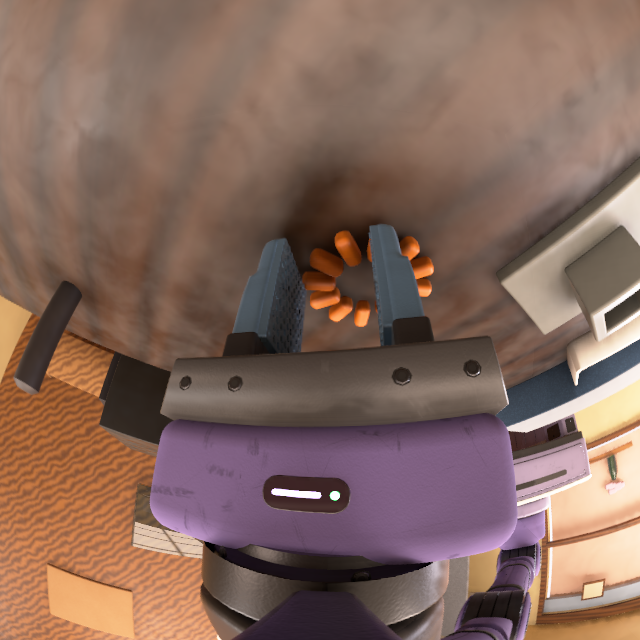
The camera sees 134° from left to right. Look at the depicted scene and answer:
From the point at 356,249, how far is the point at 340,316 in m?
0.050

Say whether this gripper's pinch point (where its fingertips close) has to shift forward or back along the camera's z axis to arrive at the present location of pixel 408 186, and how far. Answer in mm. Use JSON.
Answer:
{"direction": "back", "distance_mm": 26}

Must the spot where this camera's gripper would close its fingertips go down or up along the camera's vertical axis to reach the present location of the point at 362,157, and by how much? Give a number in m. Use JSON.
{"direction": "up", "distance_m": 0.036}

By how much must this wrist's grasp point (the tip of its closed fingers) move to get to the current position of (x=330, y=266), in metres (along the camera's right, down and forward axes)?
(-0.002, 0.002, 0.002)

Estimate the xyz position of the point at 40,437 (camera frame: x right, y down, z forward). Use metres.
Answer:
(-1.247, 0.524, 0.675)

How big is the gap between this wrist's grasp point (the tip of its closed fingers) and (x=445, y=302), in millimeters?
83

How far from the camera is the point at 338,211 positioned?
0.116 meters

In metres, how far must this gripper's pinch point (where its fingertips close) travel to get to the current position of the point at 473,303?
0.103

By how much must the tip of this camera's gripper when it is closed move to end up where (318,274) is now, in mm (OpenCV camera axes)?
(-8, 4, 15)

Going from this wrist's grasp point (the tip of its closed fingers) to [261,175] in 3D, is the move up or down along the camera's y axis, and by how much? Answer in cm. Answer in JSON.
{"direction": "up", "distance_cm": 3.3}

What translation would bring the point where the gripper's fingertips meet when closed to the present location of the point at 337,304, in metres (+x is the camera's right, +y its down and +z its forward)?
(0.003, 0.018, 0.033)

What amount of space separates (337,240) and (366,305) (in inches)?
2.07

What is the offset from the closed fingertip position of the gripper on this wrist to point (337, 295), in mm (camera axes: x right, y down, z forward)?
(3, 14, 23)

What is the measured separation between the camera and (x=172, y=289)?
16.1 cm

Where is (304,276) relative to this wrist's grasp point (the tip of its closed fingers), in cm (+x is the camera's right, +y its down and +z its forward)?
(-1.5, 0.5, 1.5)

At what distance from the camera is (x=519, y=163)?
0.273 feet

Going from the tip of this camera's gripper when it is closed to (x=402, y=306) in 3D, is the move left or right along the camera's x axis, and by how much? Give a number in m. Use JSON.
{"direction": "right", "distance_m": 0.018}

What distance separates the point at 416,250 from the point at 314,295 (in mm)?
63

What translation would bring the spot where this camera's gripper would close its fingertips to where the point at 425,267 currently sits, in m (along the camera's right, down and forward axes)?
(0.046, 0.001, 0.000)

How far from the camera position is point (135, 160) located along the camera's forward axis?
0.290ft
